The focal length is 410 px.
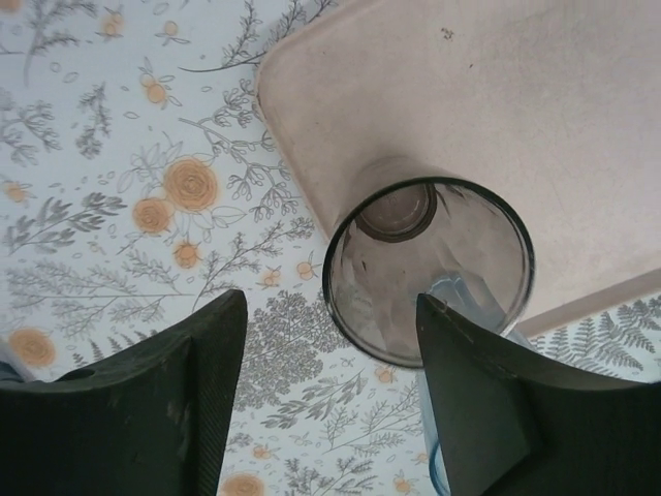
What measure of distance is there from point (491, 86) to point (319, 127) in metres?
0.115

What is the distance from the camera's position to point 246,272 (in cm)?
31.9

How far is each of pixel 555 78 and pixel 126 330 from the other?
0.375 m

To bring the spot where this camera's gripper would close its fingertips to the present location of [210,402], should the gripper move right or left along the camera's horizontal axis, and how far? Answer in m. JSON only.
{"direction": "left", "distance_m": 0.031}

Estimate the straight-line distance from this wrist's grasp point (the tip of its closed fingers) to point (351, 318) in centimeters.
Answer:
2.5

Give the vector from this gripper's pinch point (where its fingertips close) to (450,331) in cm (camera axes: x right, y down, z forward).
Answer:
(3.1, 0.3, -4.4)

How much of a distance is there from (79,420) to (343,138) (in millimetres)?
249

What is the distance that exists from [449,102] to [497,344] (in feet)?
0.700

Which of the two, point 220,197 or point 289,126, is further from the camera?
point 220,197

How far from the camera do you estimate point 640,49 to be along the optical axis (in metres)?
0.250

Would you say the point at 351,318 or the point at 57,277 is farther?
the point at 57,277

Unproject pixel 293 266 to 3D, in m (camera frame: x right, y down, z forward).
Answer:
(-0.025, 0.013, 0.315)

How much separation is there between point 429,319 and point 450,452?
0.126 ft

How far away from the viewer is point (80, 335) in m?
0.347

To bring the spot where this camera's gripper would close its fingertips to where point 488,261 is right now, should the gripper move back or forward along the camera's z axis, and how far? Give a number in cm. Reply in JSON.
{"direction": "forward", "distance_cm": 3.9}

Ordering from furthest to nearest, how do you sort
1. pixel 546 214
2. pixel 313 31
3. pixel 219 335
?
1. pixel 546 214
2. pixel 313 31
3. pixel 219 335

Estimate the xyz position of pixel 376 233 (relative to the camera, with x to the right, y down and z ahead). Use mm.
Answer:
(37, -12, 297)

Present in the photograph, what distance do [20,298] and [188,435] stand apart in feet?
1.105

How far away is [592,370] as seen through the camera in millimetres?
335

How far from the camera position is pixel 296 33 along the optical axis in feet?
0.814

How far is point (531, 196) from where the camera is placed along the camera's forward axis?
284mm

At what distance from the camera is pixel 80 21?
262 millimetres

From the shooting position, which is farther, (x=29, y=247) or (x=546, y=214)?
(x=29, y=247)

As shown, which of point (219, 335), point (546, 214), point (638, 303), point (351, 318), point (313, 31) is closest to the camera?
point (219, 335)

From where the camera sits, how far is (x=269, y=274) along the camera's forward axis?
0.319 m

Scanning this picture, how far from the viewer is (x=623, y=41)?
249 millimetres

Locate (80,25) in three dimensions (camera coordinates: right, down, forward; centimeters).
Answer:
(-16.2, -14.7, 26.3)
